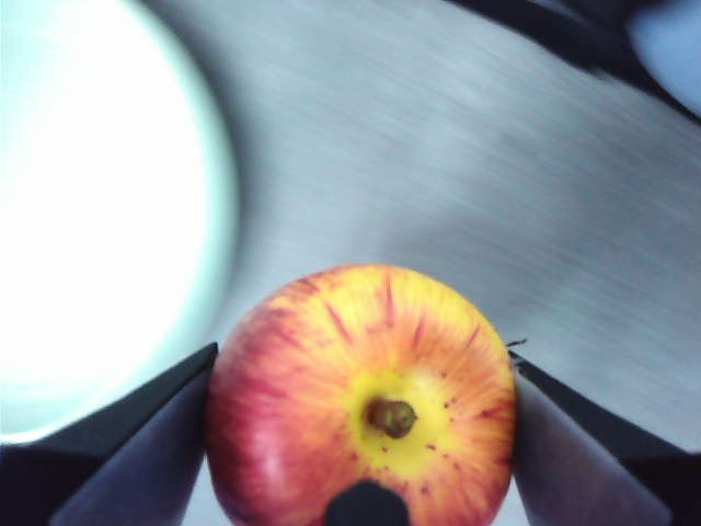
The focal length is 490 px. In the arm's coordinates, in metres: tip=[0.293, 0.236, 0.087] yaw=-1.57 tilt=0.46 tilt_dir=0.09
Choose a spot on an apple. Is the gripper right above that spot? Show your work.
Apple: pixel (364, 373)
Going straight down, the gripper lands at: (358, 356)
Offset right in the image: about 0.002 m
Offset up in the image: about 0.001 m
Image right, in the arm's axes = (cos(yaw), sin(yaw)) = (cos(-1.57), sin(-1.57)) = (0.001, -1.000)
Image up, in the arm's axes = (-sin(yaw), cos(yaw)) = (1.000, 0.001)
Move = offset right * image right + offset up * image up = 0.002 * (0.001, -1.000) + 0.001 * (1.000, 0.001) = (0.001, -0.002) m
Target = tip + move = (0.293, 0.236) + (0.001, -0.002) = (0.294, 0.234) m
Length of the move = sqrt(0.001^2 + (-0.002)^2) = 0.002 m
Lined up (within 0.02 m)? 0.002 < 0.02, so yes
